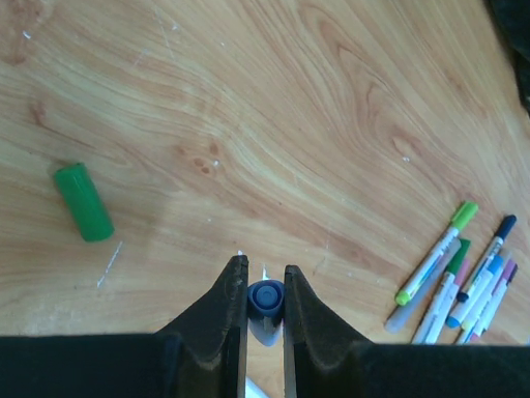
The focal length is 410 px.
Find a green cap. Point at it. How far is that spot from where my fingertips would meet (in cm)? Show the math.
Where the fingertips would meet: at (267, 272), depth ~ 14.9 cm
Green cap: at (75, 185), depth ~ 15.2 cm
Forward = object depth - fingertip depth = 15.2 - 14.9 = 0.3 cm
Right of the fingertips ~ -7.3 cm
Down from the fingertips ~ -3.3 cm
Total distance = sqrt(forward**2 + right**2 + down**2) = sqrt(0.3**2 + (-7.3)**2 + (-3.3)**2) = 8.0 cm
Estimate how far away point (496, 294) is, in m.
0.480
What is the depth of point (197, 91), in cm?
18.8
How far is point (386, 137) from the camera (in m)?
0.295
